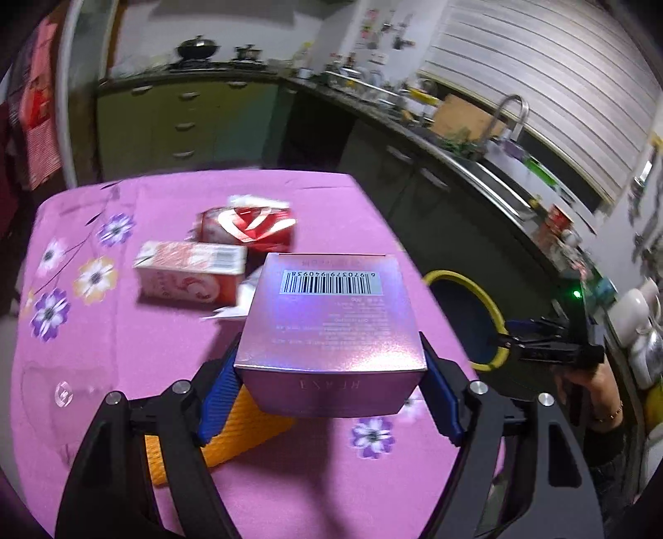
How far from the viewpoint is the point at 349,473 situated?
177 millimetres

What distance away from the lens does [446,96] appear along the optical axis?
1.144m

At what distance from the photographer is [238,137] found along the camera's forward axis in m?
1.576

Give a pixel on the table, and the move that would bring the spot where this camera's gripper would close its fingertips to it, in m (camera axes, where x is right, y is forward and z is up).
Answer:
(148, 352), offset (-0.173, 0.061, -0.042)

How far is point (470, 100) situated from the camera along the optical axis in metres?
1.038

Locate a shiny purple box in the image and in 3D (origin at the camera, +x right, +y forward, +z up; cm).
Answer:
(331, 327), at (0.1, 10.4, -2.3)

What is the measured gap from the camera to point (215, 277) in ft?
0.735

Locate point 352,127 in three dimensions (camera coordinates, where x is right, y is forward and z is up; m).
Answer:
(0.102, 1.030, 0.661)

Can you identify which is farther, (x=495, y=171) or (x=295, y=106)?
(x=295, y=106)

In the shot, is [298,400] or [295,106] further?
[295,106]

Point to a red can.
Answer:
(248, 225)

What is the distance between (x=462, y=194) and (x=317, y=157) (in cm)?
85.3

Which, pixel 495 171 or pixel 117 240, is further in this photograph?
pixel 495 171

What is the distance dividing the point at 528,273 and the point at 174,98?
1.966 m

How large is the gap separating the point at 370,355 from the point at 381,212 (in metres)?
1.004

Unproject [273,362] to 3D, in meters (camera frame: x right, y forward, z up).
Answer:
(-0.021, 0.091, -0.034)

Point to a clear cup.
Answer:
[62,402]

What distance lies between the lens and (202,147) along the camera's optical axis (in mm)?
1475

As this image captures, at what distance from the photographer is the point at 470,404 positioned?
2.63 inches

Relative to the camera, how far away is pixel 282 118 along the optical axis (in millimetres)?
1481

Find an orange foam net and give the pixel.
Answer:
(232, 431)

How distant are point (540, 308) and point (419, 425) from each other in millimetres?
641
